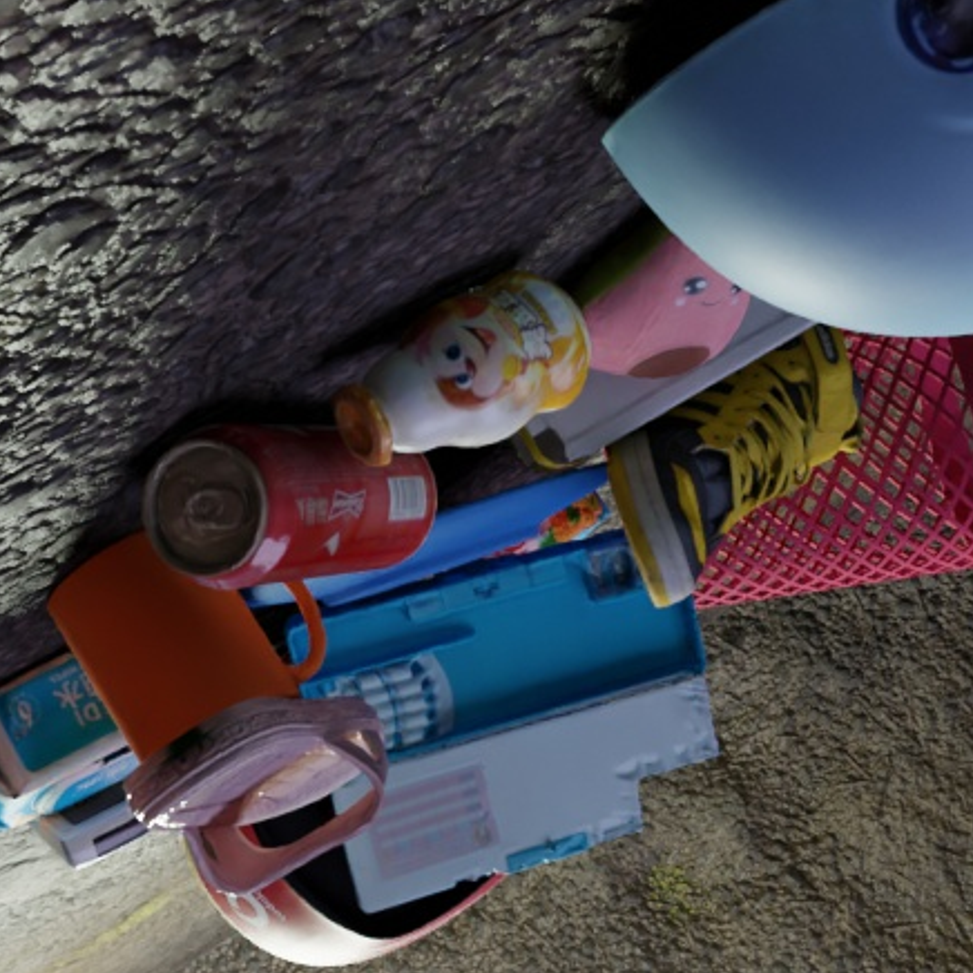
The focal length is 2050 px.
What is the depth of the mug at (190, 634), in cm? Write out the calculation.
Edges: (113, 544), (216, 713)
Real size ≈ 9.0 cm
Apparent size = √((216 − 113)² + (713 − 544)²) = 198 px
Depth = focal length × real size ÷ apparent size = 2050 × 9.0 ÷ 198 = 93.2 cm
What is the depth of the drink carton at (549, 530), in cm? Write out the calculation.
Edges: (486, 556), (609, 495)
Real size ≈ 8.8 cm
Apparent size = √((609 − 486)² + (556 − 495)²) = 137 px
Depth = focal length × real size ÷ apparent size = 2050 × 8.8 ÷ 137 = 131.7 cm
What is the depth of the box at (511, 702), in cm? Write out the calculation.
Edges: (346, 850), (717, 738)
Real size ≈ 21.9 cm
Apparent size = √((717 − 346)² + (850 − 738)²) = 388 px
Depth = focal length × real size ÷ apparent size = 2050 × 21.9 ÷ 388 = 115.7 cm
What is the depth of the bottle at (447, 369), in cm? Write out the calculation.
Edges: (339, 434), (582, 312)
Real size ≈ 11.3 cm
Apparent size = √((582 − 339)² + (434 − 312)²) = 272 px
Depth = focal length × real size ÷ apparent size = 2050 × 11.3 ÷ 272 = 85.2 cm
